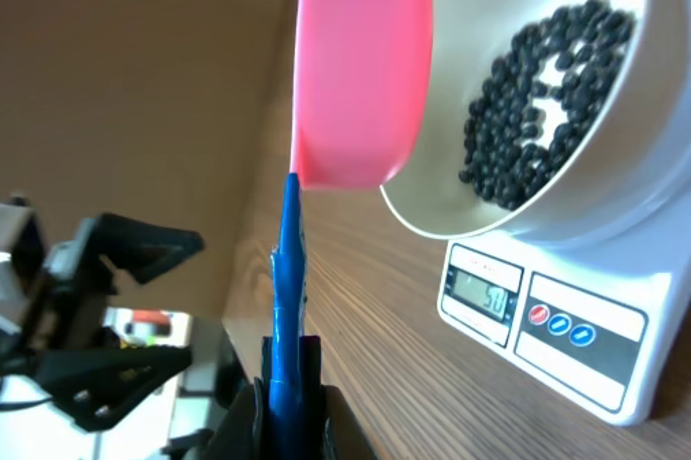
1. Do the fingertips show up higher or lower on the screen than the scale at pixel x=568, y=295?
Lower
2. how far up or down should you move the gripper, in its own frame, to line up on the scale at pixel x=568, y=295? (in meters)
0.055 meters down
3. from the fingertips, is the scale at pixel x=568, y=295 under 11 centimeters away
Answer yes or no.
No
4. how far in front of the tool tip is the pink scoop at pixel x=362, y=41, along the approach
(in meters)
Approx. 0.051 meters
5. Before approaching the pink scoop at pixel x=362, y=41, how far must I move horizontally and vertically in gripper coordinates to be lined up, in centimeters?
1.7 centimeters to the right / 7.2 centimeters up
